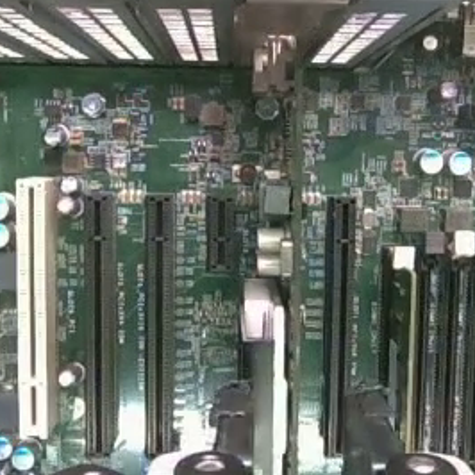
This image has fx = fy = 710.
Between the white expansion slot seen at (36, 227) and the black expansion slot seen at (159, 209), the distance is 4.0 centimeters.
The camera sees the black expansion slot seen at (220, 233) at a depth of 23.9 centimeters.
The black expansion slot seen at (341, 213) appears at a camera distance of 23.6 centimeters.
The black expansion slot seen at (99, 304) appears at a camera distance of 24.0 centimeters.
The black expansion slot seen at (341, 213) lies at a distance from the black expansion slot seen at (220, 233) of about 4.1 centimeters.
